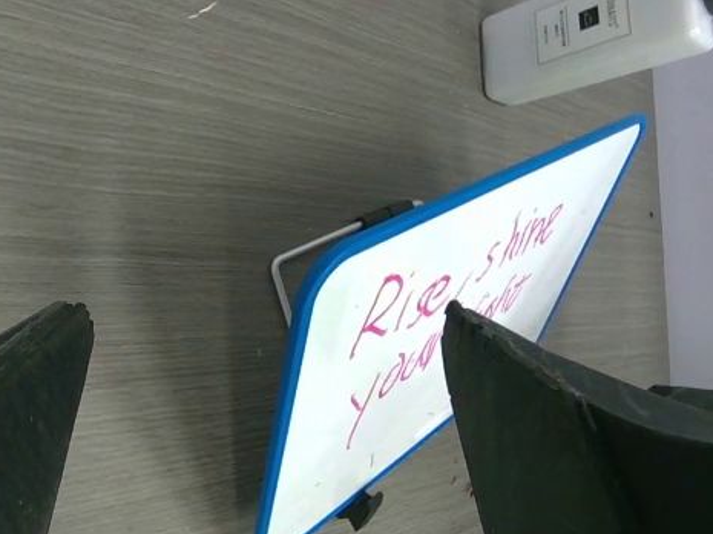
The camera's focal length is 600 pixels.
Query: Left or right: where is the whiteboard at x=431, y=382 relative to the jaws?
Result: right
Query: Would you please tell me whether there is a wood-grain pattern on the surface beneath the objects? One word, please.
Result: Yes
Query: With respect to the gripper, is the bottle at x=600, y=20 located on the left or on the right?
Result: right
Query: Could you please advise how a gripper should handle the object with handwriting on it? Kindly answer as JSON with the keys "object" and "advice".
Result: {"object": "small whiteboard", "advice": "Hold it gently by its frame and avoid rubbing the written surface, so the writing does not smudge."}
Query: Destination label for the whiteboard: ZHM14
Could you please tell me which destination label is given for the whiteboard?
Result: The destination label for the whiteboard is ZHM14.
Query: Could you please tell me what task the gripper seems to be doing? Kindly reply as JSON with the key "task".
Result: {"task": "reaching for or grasping a small whiteboard on a stand"}
